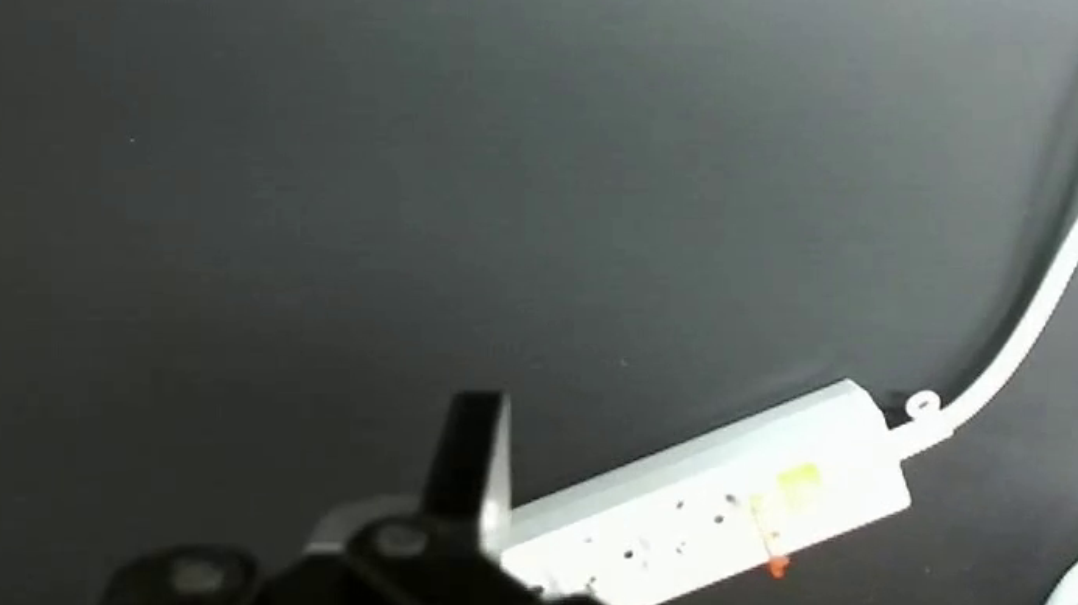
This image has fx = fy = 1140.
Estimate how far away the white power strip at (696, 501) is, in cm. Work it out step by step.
True size ≈ 6.0 cm
Edges: (675, 447), (726, 578)
Size in the image = sqrt((726 - 675)^2 + (578 - 447)^2) = 141 px
Distance = focal length * true size / size in the image = 1140 * 6.0 / 141 = 48.5 cm
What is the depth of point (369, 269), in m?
0.48
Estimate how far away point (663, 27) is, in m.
0.46
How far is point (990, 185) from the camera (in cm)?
48.8
